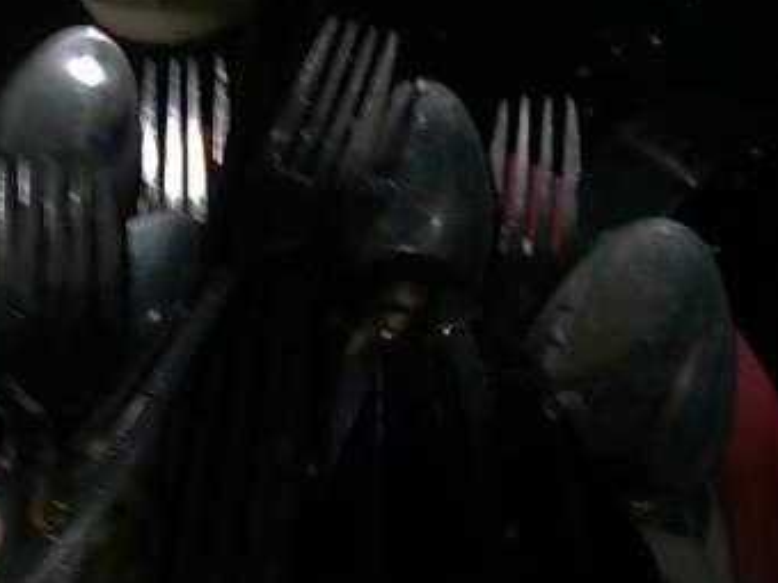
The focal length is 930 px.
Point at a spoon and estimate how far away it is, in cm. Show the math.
Pixel: (630, 341)
Opposite edges: (592, 250), (710, 471)
Apparent size = sqrt((710 - 592)^2 + (471 - 250)^2) = 251 px
Physical size ≈ 5.1 cm
Depth = focal length * physical size / apparent size = 930 * 5.1 / 251 = 18.9 cm
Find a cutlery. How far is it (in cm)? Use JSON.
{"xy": [314, 154], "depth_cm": 21.5}
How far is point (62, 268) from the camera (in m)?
0.202
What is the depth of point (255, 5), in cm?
28.6
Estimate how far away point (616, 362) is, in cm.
17.9
